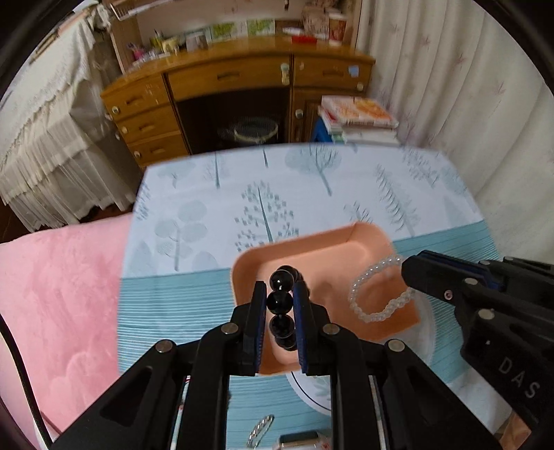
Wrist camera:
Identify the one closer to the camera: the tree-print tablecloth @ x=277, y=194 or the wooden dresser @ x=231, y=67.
The tree-print tablecloth.
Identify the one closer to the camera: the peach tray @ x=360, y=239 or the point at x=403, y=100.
The peach tray @ x=360, y=239.
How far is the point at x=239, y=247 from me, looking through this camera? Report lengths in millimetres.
Approximately 267 mm.
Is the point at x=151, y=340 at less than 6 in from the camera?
No.
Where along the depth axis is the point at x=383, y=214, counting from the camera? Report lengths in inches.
Approximately 11 in.
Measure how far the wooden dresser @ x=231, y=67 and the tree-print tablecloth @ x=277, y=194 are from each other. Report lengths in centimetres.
Approximately 67 cm.
